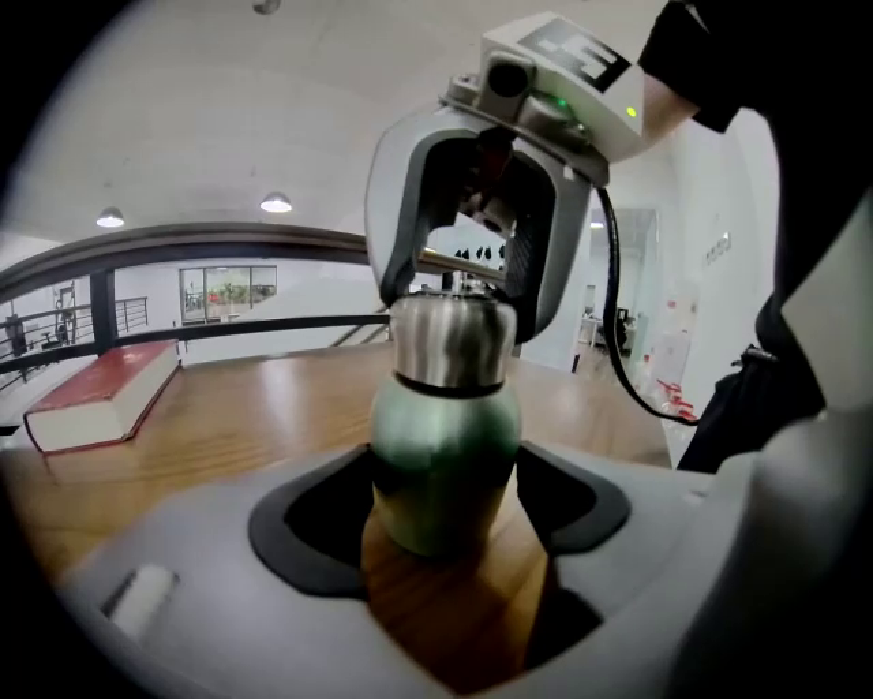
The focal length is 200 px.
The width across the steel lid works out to 43 millimeters.
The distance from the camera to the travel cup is 65 millimeters.
